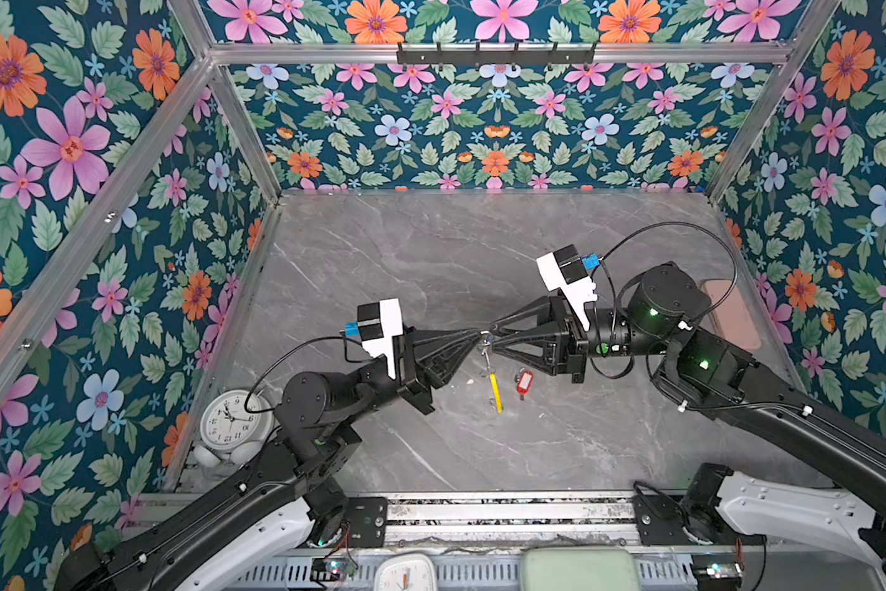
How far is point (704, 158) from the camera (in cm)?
119.8
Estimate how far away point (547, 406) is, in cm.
87.9
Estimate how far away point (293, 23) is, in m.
0.915
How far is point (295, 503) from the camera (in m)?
0.632
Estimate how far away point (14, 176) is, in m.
0.577
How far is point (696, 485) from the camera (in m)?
0.682
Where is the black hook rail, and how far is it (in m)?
(477, 56), 0.934 m
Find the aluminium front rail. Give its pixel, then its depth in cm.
(544, 519), 76.8 cm
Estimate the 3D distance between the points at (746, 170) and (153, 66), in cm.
129.5
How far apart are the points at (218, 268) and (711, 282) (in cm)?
110.5
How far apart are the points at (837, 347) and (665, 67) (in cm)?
64.7
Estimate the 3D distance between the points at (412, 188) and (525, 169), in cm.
30.7
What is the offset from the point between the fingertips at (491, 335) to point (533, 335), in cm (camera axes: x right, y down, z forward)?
4.5, -0.7, -3.1
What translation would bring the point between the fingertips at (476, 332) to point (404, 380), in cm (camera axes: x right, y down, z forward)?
-8.1, 4.5, -4.0
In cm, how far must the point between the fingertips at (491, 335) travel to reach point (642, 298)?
17.6
